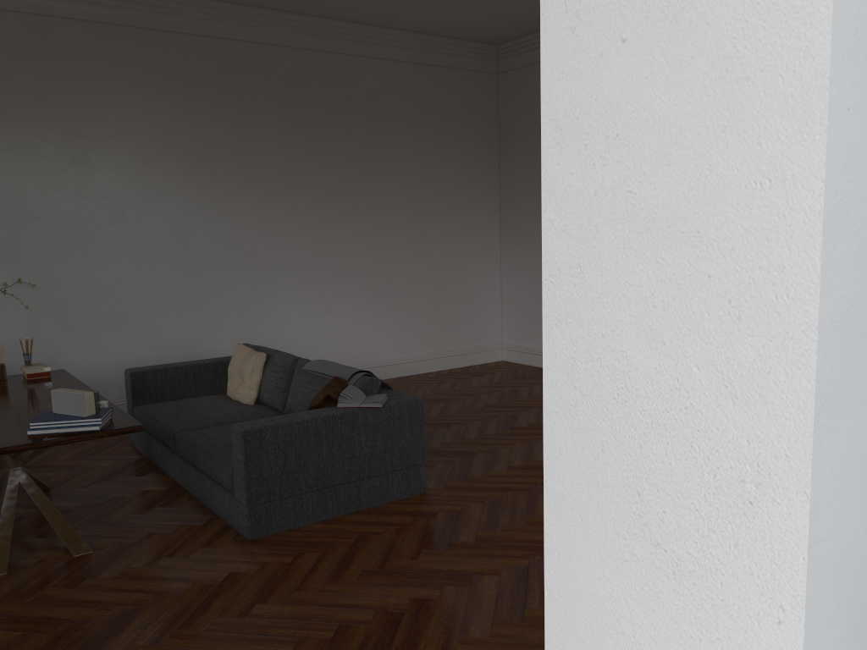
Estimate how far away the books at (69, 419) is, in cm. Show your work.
Endpoints: (31, 421), (112, 415)
Real size: about 42.2 cm
Size in the image = sqrt((112 - 31)^2 + (421 - 415)^2) = 81 px
Focal length: about 750 px
Distance from the camera = focal length * real size / size in the image = 750 * 42.2 / 81 = 390.7 cm
